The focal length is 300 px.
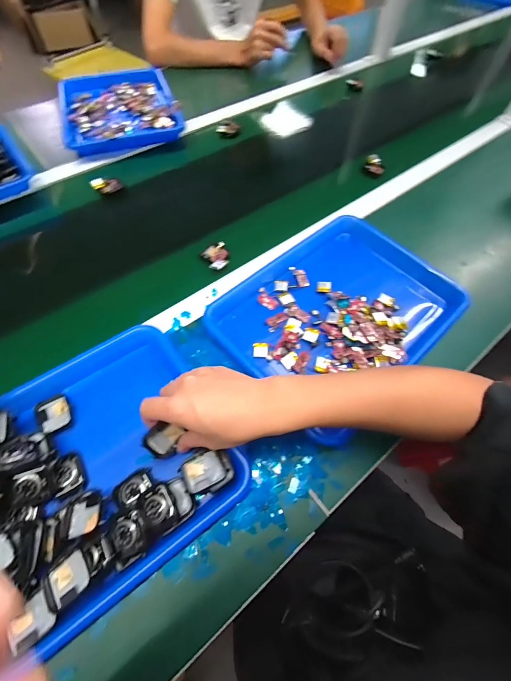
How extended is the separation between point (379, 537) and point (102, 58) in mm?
2547

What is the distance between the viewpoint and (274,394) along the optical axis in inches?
11.27

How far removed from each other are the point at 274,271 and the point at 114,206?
37.0 centimetres

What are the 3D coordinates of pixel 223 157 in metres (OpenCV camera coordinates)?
(-0.068, -0.398, 0.653)

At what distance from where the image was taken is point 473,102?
1.453 metres

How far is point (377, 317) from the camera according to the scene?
43.0 cm

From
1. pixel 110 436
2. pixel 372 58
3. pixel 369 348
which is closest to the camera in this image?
pixel 110 436

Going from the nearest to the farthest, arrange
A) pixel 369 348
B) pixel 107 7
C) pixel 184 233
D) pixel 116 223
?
pixel 369 348
pixel 116 223
pixel 184 233
pixel 107 7

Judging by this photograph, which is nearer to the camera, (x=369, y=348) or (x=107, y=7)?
(x=369, y=348)

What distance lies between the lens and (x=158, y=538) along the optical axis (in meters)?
0.297

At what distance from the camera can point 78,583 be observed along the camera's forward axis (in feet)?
0.901

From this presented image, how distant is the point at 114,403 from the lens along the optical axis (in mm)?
385

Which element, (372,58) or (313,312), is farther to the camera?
(372,58)

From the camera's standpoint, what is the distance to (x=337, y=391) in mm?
276

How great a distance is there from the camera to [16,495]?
29.9 cm

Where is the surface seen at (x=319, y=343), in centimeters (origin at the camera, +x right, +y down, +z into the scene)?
(8.9, 0.4, 42.0)

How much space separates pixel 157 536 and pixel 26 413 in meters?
0.207

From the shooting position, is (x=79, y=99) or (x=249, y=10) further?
(x=249, y=10)

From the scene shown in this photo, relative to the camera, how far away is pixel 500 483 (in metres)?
0.237

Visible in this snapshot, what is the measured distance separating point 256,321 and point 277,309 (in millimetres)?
36

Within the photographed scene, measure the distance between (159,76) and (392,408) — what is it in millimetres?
918

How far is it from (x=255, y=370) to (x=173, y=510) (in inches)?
6.96

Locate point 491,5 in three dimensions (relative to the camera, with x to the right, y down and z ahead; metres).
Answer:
(1.123, -1.590, 1.432)
